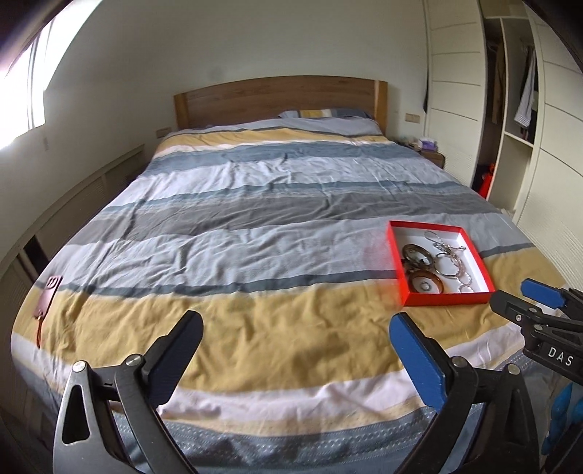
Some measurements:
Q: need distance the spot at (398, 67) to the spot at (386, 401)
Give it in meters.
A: 2.354
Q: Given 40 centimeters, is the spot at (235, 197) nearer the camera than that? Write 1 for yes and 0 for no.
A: 0
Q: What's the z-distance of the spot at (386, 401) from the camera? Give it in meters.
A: 0.220
